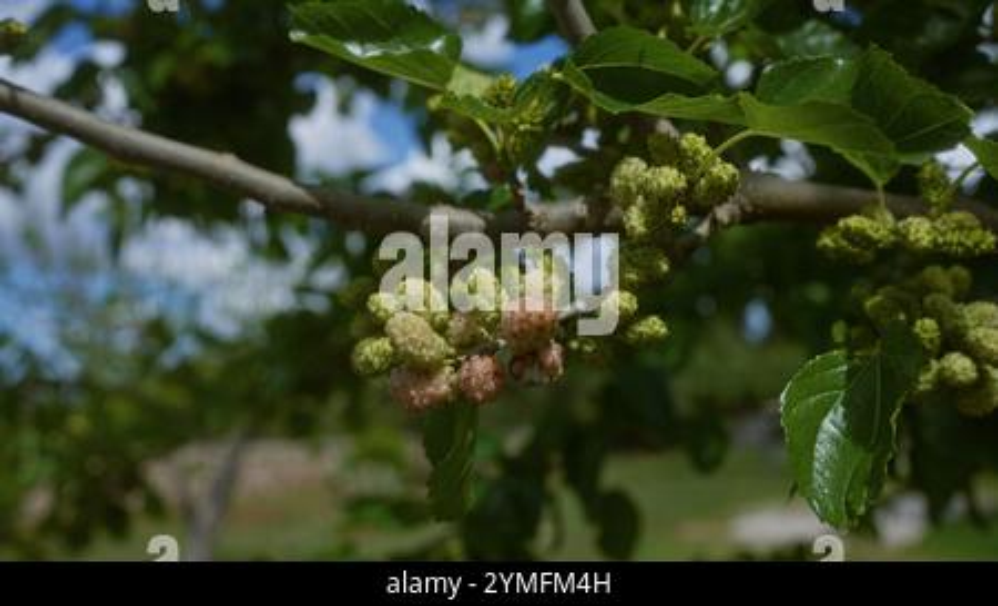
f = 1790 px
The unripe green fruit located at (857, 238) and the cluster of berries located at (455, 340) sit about 11.9cm from each other.
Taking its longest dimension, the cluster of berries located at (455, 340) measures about 5.3cm.
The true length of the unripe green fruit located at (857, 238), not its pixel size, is 2.1cm.
